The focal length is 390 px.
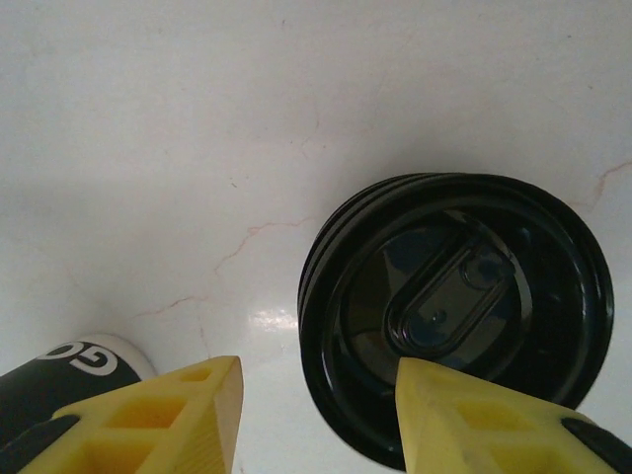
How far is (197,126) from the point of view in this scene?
16.7 cm

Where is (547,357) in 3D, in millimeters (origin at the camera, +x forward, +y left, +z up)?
(121, -73, -38)

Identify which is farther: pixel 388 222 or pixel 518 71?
pixel 518 71

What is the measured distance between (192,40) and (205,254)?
0.09 m

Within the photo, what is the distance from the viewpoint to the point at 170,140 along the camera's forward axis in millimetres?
171

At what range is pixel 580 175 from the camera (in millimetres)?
143

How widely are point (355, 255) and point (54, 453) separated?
7.2 centimetres

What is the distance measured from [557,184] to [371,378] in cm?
10.0

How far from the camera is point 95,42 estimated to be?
166mm

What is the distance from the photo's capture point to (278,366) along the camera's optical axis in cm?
19.3

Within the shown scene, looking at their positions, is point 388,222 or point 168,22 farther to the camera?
point 168,22

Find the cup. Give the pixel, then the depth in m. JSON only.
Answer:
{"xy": [60, 379], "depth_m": 0.170}

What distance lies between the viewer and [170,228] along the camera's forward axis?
184 millimetres

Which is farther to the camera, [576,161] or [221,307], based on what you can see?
[221,307]

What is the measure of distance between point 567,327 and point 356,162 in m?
0.09

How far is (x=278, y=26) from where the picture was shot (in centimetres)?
14.9

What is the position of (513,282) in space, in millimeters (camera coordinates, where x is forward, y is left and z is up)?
(124, -64, -15)

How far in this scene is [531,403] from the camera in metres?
0.07
